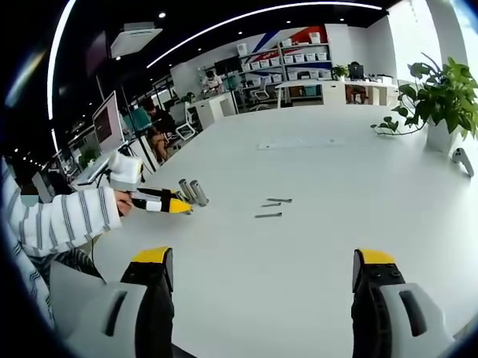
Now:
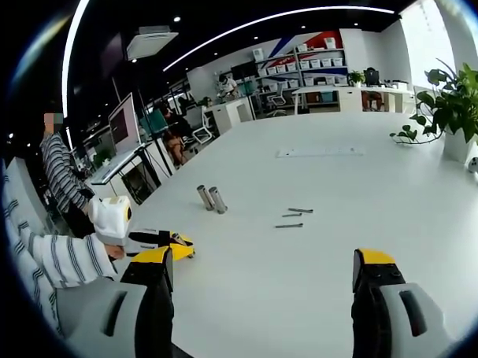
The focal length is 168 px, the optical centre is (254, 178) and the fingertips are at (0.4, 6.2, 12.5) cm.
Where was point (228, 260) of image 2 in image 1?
[211, 252]
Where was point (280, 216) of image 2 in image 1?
[259, 206]
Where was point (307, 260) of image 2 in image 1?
[287, 248]
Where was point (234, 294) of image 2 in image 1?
[218, 286]
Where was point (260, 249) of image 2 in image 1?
[240, 239]
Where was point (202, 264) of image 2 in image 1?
[188, 258]
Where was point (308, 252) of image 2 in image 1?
[287, 241]
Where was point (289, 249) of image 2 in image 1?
[268, 238]
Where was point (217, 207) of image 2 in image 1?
[199, 200]
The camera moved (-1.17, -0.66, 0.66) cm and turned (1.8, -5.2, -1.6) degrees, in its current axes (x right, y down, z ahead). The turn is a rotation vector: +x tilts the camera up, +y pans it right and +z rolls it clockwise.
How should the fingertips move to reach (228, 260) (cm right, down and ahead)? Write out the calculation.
Match in image 1: (211, 252)
Lens distortion: small
Corrected for the turn = (211, 252) rotated by (-1.8, 5.2, 1.6) degrees = (224, 256)
Parallax in x = 224 - 228 = -4 px, too small to triangulate
Depth by eye ≈ 26.6 cm
Right of the camera ≈ -4.6 cm
Down from the camera ≈ 14.4 cm
From the fingertips = (right, down, depth) - fingertips = (-4.6, 14.4, 26.6) - (0.4, 6.2, 12.5) = (-5.0, 8.2, 14.1) cm
If I closed now, would that point be between the fingertips? no
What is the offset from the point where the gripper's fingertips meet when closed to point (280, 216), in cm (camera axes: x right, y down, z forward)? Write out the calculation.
Match in image 1: (259, 206)
Lens distortion: small
Corrected for the turn = (259, 206) rotated by (-1.8, 5.2, 1.6) degrees = (274, 212)
Parallax in x = 274 - 280 = -6 px, too small to triangulate
Depth by eye ≈ 33.0 cm
Right of the camera ≈ 5.1 cm
Down from the camera ≈ 7.7 cm
From the fingertips = (right, down, depth) - fingertips = (5.1, 7.7, 33.0) - (0.4, 6.2, 12.5) = (4.7, 1.5, 20.5) cm
If I closed now, would that point be between the fingertips? no
